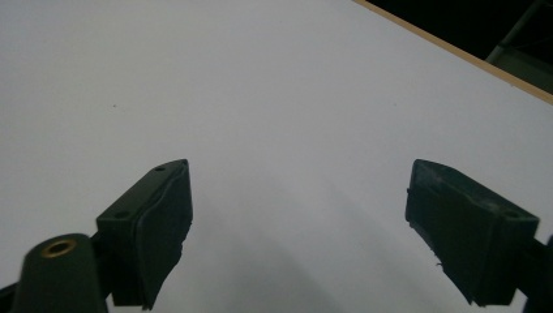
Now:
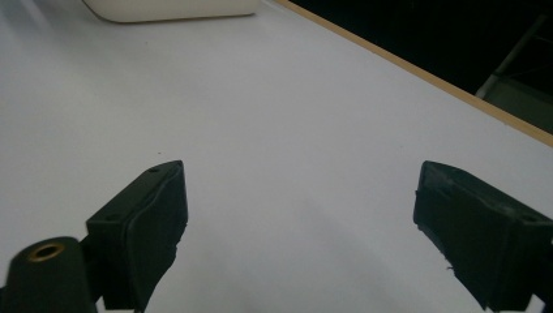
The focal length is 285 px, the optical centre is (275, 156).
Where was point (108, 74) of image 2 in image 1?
[66, 25]
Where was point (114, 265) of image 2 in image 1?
on the gripper
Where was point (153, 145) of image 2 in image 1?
[111, 100]
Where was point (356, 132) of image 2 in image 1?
[349, 91]
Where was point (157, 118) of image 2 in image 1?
[119, 71]
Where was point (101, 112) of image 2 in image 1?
[52, 64]
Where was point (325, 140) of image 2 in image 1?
[313, 98]
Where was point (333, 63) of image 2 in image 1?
[326, 20]
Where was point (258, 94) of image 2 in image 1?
[240, 49]
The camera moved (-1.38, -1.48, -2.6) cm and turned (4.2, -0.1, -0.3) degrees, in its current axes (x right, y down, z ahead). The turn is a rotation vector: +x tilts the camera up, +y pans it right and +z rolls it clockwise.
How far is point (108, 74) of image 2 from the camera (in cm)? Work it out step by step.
In image 1: (66, 25)
Lens distortion: small
With the camera's turn undone = (66, 25) rotated by (-4.2, 0.1, 0.3) degrees = (74, 49)
Shift in x = 74 − 108 = -34 px
Pixels from centre = 74 − 275 = -201 px
Depth = (focal length × move right − pixels from centre × move ahead) ÷ shift = (285 × (-1.38) − (-201) × (-2.6)) ÷ (-34) = (-393.3 − 522.6) ÷ (-34) = -915.9 ÷ (-34) = 26.9 cm
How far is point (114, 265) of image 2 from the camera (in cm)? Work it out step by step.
In image 1: it moves with the camera, so can't triangulate
Depth by eye ≈ 6.2 cm
